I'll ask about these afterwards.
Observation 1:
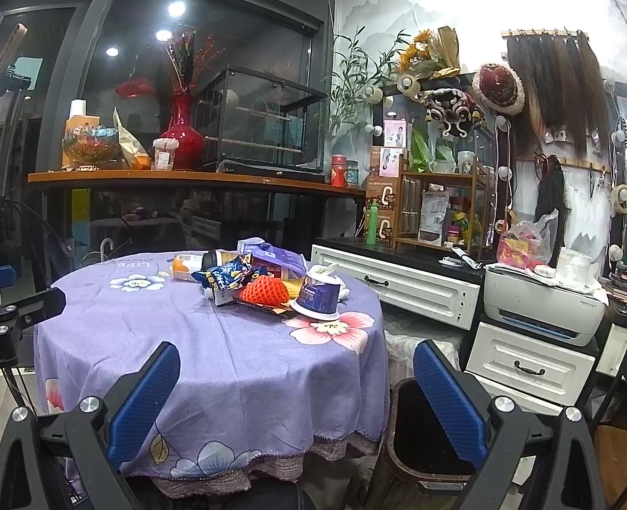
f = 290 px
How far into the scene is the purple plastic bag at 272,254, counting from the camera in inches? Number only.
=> 24.1
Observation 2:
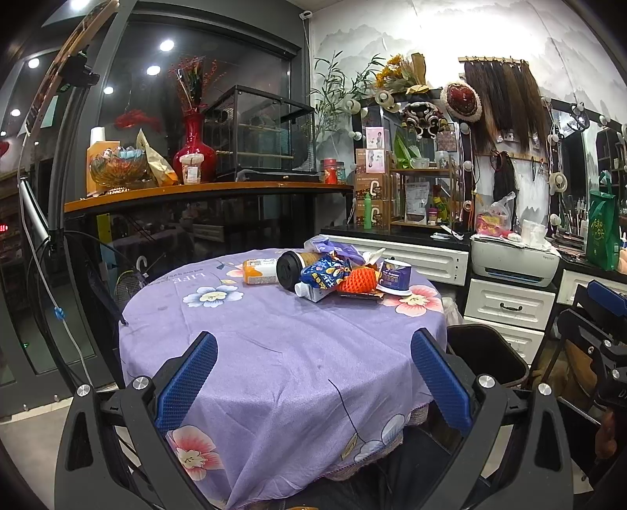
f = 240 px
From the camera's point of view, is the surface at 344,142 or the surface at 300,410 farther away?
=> surface at 344,142
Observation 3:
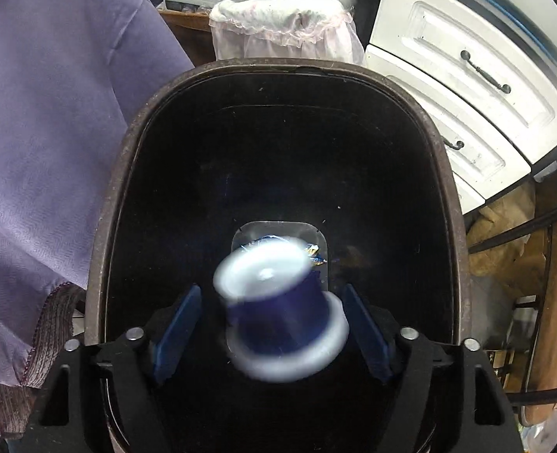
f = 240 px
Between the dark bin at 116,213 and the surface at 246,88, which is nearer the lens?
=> dark bin at 116,213
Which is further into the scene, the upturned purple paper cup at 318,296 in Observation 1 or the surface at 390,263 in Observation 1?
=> surface at 390,263 in Observation 1
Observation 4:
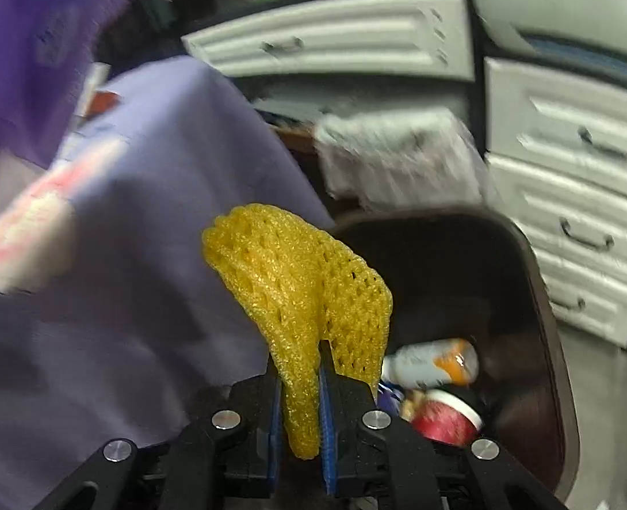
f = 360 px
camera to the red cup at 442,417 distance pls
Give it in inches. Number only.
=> 13.7
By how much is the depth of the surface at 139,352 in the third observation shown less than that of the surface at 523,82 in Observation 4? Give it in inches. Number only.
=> 14.0
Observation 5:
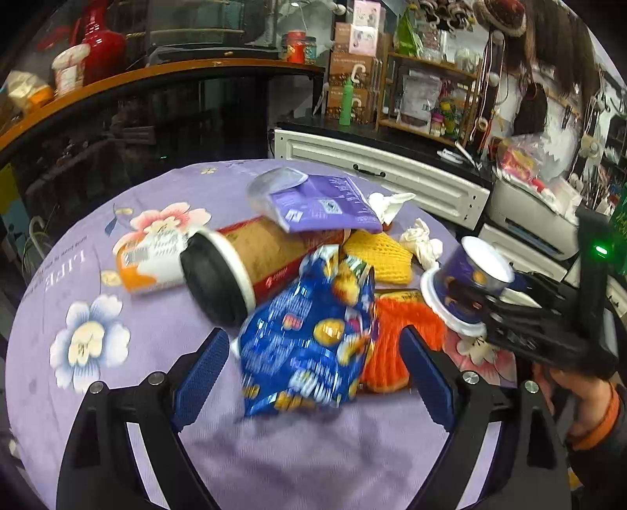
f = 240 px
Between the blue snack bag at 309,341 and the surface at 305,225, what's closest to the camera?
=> blue snack bag at 309,341
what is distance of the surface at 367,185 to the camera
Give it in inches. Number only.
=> 18.3
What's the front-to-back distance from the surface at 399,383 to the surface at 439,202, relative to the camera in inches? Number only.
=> 20.7
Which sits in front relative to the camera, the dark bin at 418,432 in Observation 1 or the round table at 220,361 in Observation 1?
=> round table
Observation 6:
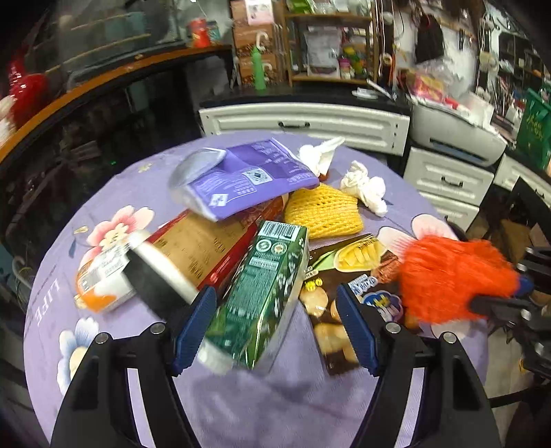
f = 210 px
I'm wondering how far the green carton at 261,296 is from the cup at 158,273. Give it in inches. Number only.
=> 2.9
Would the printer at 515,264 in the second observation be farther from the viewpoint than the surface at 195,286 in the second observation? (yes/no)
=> yes
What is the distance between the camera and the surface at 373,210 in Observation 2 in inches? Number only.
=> 53.7
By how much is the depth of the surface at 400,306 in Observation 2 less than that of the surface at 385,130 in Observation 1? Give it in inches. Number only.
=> 35.7
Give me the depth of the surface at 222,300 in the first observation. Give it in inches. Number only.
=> 19.6
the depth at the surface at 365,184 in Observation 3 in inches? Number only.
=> 8.9
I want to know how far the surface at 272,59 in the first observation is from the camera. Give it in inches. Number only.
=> 65.0
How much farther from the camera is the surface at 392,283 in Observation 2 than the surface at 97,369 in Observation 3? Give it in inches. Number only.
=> 16.9
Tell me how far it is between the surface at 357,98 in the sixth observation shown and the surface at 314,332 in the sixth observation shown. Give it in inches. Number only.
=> 27.1
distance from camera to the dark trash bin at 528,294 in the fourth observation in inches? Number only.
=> 9.7
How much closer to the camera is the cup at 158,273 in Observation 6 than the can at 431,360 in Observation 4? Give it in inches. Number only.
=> 11.7
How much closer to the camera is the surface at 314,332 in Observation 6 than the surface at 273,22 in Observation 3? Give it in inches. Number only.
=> 7.5
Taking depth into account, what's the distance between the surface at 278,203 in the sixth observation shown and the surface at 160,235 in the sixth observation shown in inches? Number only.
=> 4.8
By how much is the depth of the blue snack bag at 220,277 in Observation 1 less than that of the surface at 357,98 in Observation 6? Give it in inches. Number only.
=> 3.3
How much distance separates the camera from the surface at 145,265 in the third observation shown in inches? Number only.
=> 5.9
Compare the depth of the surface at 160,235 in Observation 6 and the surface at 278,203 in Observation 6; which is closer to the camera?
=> surface at 160,235 in Observation 6
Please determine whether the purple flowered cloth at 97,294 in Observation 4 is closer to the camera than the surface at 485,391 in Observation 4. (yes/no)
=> yes
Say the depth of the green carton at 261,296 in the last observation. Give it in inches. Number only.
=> 5.5
